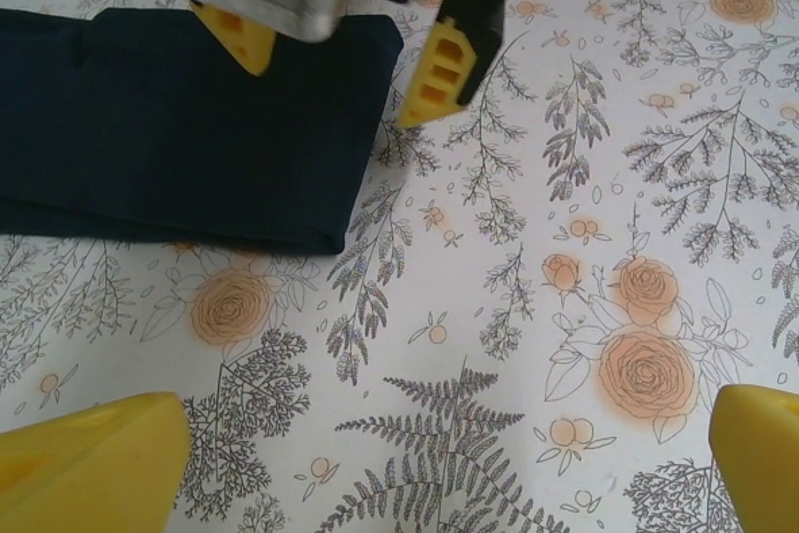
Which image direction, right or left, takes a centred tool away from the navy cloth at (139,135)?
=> right
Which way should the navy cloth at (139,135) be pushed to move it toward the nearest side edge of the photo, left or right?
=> left
